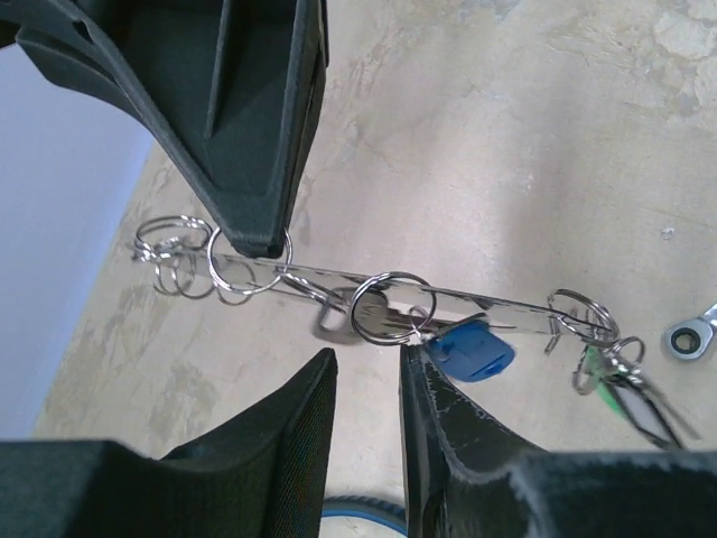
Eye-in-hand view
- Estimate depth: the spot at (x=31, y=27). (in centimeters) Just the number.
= 16.0
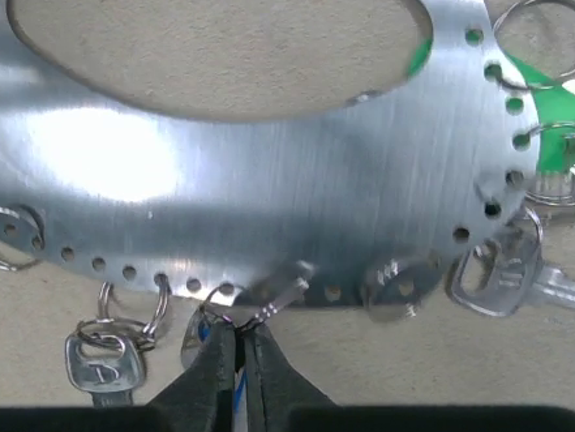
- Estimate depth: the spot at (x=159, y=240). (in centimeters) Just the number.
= 16.0
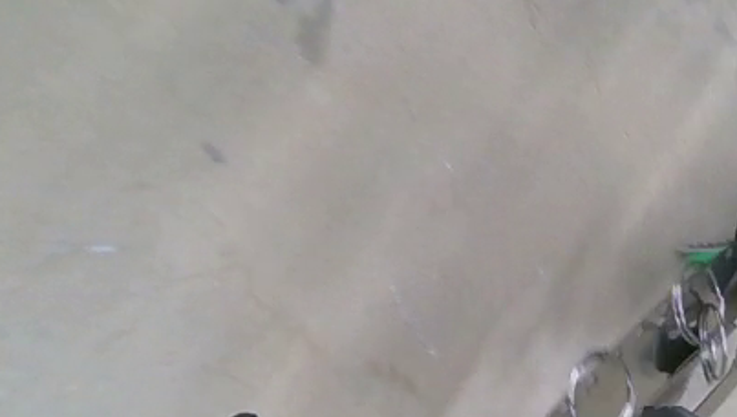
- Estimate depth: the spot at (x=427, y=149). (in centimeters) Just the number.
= 32.9
